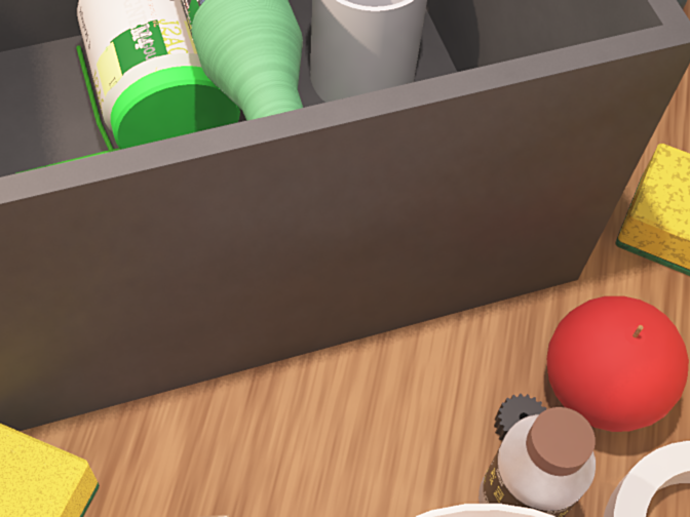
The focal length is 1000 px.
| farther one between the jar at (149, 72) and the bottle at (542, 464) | the jar |
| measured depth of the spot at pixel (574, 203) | 54.7 centimeters |
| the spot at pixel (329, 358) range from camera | 60.3 centimeters |
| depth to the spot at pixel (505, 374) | 60.4 centimeters |
